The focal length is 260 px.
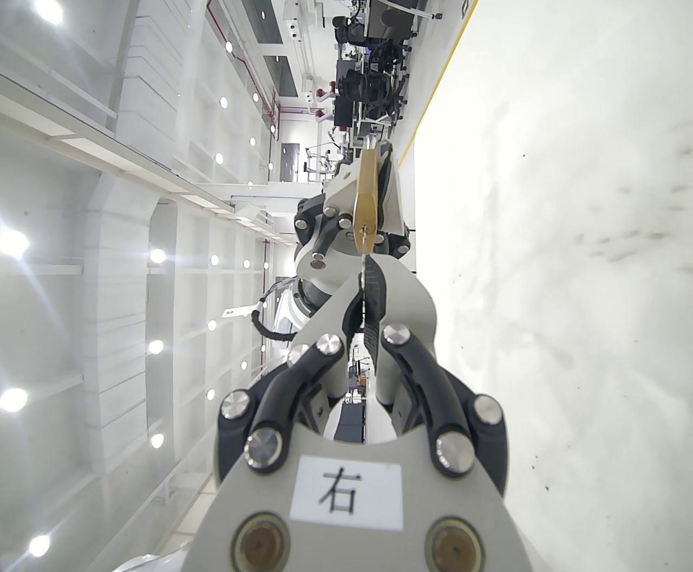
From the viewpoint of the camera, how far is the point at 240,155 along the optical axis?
512.4 centimetres

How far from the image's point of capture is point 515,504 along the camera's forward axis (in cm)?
24.0

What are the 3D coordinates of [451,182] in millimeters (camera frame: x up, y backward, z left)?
(135, -385, -167)

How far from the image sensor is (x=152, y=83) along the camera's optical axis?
10.140 feet

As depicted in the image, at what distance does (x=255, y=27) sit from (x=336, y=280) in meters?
6.570

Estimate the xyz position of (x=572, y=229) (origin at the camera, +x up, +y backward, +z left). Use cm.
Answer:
(3.1, -17.5, -16.4)

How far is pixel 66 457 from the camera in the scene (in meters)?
2.378

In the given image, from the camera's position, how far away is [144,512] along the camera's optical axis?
3022 mm

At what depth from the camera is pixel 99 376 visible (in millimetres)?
2693

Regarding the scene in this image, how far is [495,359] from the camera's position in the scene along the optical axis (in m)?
0.282

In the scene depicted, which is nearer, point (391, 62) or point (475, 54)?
point (475, 54)

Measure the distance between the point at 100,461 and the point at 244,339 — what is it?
2.920 metres

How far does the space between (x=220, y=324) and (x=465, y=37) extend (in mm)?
5103

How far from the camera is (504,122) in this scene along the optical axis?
0.247 m

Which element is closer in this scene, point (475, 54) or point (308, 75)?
point (475, 54)

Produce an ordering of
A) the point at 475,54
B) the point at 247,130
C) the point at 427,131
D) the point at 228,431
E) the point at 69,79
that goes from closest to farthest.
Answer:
the point at 228,431, the point at 475,54, the point at 427,131, the point at 69,79, the point at 247,130

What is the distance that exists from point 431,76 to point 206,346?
475.2 cm

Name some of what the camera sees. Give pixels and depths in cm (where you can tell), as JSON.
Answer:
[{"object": "keyhole", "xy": [367, 230], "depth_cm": 13.6}, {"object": "key", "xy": [362, 267]}]
